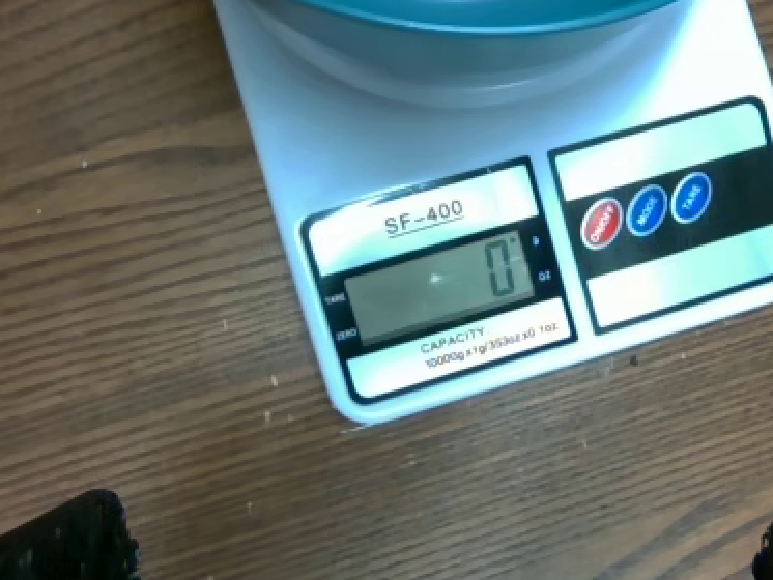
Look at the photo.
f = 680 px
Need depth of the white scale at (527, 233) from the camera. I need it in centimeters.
Close to 19.6 cm.

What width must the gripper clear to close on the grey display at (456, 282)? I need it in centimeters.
That'd be about 1.9 cm.

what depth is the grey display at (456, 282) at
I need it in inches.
7.7 in, roughly.

